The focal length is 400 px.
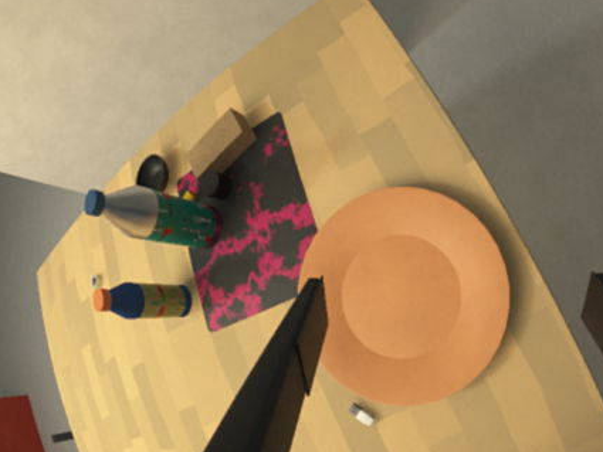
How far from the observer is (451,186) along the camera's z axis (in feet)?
1.337

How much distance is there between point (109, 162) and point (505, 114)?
123.0cm

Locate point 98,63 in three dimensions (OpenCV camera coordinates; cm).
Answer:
(-51.4, -38.0, 83.1)

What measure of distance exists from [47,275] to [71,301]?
0.171 metres

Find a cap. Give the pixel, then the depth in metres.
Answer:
(216, 184), 0.549 metres

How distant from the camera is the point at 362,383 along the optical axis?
415 millimetres

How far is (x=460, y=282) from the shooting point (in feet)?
1.261

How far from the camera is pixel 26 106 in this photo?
83.3 cm

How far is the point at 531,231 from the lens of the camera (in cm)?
93.8

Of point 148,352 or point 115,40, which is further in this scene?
point 115,40

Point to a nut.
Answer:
(97, 281)

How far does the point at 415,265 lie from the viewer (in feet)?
1.356

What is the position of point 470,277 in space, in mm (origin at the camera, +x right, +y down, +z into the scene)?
(172, 54, 376)

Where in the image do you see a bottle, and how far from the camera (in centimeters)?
(156, 216), 46.9 centimeters

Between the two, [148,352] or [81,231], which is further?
[81,231]

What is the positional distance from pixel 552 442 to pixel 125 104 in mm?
1152

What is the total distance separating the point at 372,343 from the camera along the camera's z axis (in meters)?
0.427

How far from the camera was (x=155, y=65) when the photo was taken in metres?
0.915

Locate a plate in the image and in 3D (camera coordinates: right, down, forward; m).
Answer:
(407, 295), at (0.114, 0.076, 0.413)

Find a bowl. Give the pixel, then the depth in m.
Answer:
[153, 173], 0.674 m

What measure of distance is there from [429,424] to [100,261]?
26.74 inches

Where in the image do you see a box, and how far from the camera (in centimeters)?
(220, 143), 55.1 centimeters
